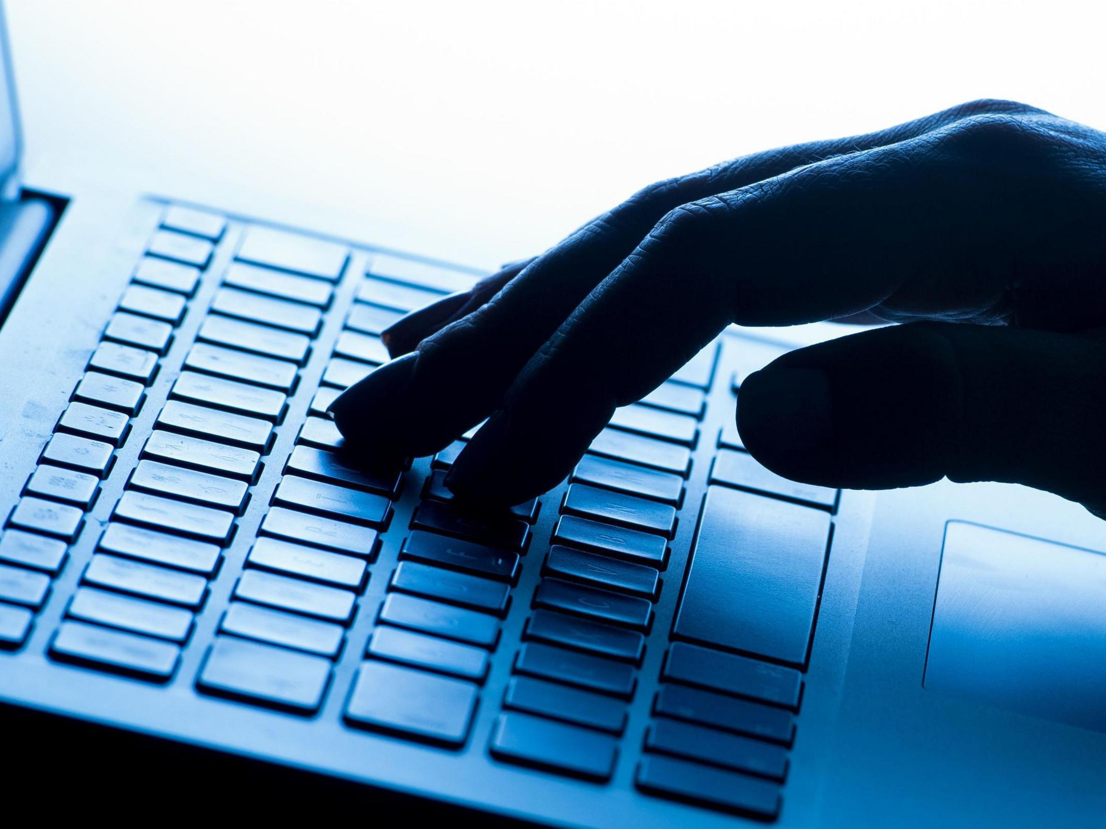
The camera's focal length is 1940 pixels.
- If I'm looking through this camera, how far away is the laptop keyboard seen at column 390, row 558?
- about 24.6 cm
